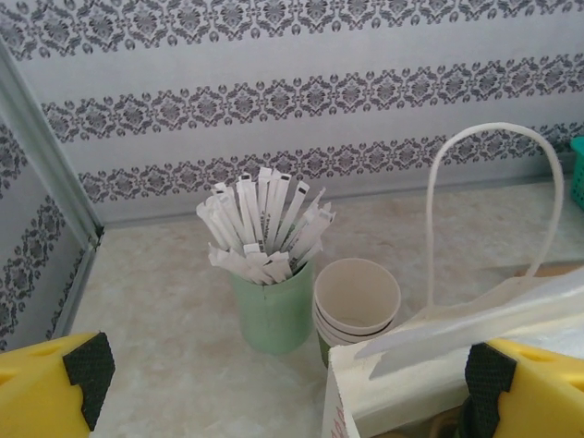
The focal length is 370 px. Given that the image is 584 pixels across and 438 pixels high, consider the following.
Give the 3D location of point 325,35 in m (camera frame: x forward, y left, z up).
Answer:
(0.541, -0.050, 0.273)

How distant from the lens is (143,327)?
528mm

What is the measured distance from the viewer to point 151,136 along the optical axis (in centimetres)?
61.1

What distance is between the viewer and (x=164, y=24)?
0.503m

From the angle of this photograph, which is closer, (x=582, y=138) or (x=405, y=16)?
(x=405, y=16)

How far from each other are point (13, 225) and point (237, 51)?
41.5 centimetres

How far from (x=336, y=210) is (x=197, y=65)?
0.352 m

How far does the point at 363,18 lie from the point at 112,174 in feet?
1.621

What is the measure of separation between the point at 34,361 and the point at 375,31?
0.594m

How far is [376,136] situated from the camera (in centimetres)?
66.9

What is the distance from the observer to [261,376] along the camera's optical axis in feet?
1.543

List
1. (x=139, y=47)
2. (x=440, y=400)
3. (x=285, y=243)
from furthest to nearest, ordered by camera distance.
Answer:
1. (x=139, y=47)
2. (x=285, y=243)
3. (x=440, y=400)

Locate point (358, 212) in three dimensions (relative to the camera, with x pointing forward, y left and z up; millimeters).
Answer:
(693, -125, 11)

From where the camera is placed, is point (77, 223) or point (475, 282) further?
point (77, 223)

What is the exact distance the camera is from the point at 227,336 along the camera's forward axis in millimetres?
514

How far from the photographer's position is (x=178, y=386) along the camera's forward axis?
0.463m

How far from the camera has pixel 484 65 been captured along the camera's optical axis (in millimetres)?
604

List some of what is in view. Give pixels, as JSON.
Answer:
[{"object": "napkin", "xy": [495, 315]}]
